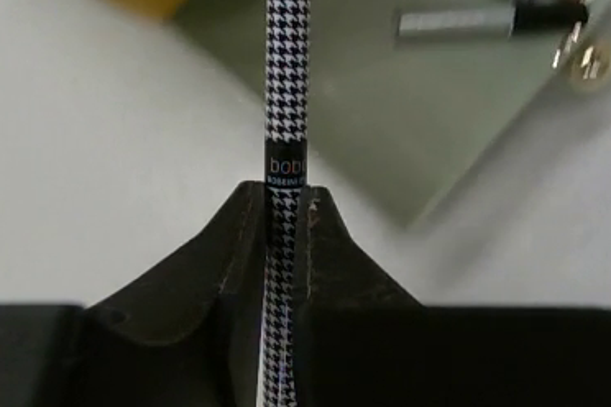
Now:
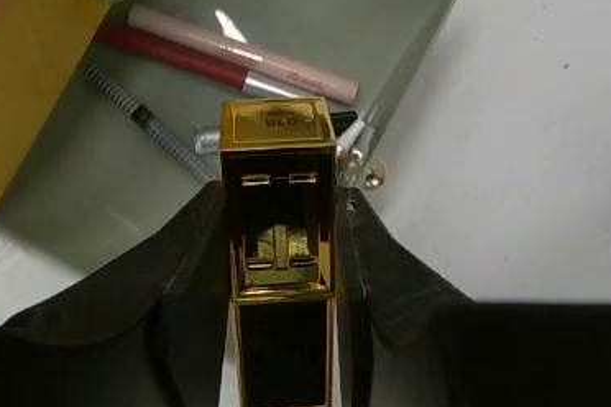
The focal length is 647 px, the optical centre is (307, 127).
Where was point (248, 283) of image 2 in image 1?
moved
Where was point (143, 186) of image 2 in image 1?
[331, 58]
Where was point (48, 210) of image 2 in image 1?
[228, 41]
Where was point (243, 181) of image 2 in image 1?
moved
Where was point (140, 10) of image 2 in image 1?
out of view
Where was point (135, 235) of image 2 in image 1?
[311, 99]
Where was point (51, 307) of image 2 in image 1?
on the gripper
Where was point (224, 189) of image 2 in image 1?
on the gripper
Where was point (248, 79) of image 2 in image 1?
out of view
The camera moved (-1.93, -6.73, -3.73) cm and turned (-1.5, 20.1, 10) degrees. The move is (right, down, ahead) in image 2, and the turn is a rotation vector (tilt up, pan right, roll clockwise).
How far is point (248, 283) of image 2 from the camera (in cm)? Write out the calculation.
In image 1: it moved, so can't triangulate
Depth by eye: about 14.3 cm
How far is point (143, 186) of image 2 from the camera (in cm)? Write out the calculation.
In image 1: (331, 58)
Lens distortion: small
Corrected for the turn = (331, 58) rotated by (1.5, -20.1, -10) degrees = (83, 54)
Shift in y = 54 - 186 = -132 px
Pixels from centre = 54 - 127 = -73 px
Depth = (focal length * move down - pixels from centre * move ahead) / shift = (647 * (-6.73) - (-73) * (-3.73)) / (-132) = (-4354.31 - 272.29) / (-132) = -4626.6 / (-132) = 35.1 cm
